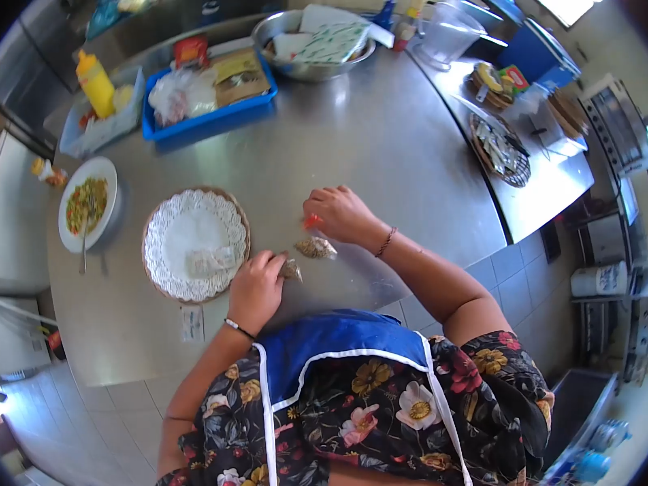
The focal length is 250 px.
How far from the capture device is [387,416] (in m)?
0.170

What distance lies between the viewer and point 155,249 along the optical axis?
1.299 feet

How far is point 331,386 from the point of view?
210 millimetres

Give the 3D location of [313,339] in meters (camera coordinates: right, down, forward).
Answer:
(-0.011, 0.103, 0.255)

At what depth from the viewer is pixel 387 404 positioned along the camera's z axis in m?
0.179

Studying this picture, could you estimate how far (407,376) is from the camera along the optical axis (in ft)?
0.631

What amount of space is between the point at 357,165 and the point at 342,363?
0.571 m

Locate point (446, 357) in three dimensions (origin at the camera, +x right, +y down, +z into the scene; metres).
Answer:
(0.119, 0.110, 0.203)

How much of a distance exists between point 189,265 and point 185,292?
0.163ft

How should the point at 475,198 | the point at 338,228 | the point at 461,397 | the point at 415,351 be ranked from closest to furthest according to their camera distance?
the point at 461,397 → the point at 415,351 → the point at 338,228 → the point at 475,198

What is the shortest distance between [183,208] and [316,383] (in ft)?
1.273

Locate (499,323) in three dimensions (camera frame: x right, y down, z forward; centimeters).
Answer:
(21.6, 9.7, 24.0)

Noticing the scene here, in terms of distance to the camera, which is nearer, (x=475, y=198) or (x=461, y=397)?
(x=461, y=397)

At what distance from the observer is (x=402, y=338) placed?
232 millimetres

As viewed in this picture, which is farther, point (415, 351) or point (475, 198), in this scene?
point (475, 198)

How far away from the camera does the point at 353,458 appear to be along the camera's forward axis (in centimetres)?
13.7

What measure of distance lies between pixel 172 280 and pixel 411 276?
412 millimetres

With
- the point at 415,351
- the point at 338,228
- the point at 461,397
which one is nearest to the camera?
the point at 461,397

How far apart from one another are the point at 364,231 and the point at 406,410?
0.259 meters

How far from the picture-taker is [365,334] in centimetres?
22.5

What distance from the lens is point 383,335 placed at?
226 mm

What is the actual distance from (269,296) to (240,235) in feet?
0.443
